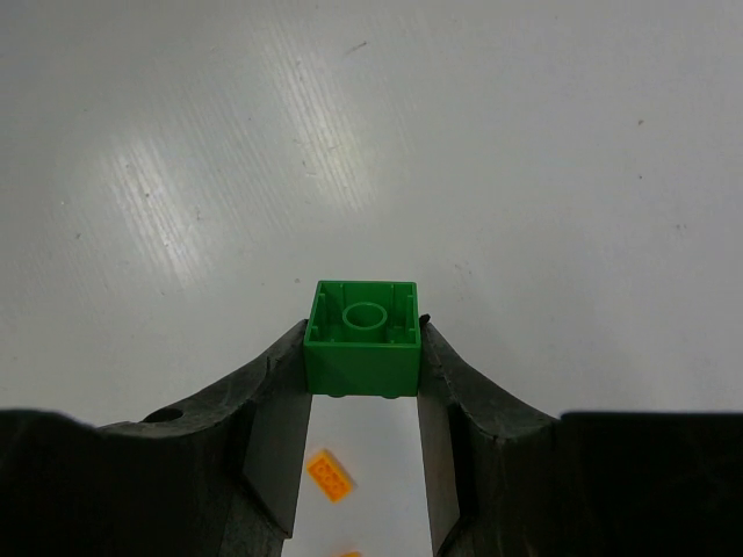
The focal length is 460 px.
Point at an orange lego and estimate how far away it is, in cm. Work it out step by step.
Pixel: (323, 467)
Edge pixels: (313, 456), (345, 496)
Apparent size = √((345 − 313)² + (496 − 456)²) = 51 px
True size ≈ 3.6 cm
Depth = focal length × true size ÷ apparent size = 460 × 3.6 ÷ 51 = 32.5 cm
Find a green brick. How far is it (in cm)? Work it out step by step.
Pixel: (362, 339)
Edge pixels: (304, 338), (419, 340)
Apparent size = √((419 − 304)² + (340 − 338)²) = 115 px
True size ≈ 3.3 cm
Depth = focal length × true size ÷ apparent size = 460 × 3.3 ÷ 115 = 13.2 cm
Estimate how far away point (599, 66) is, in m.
0.322
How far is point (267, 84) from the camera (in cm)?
29.8
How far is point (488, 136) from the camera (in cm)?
31.5
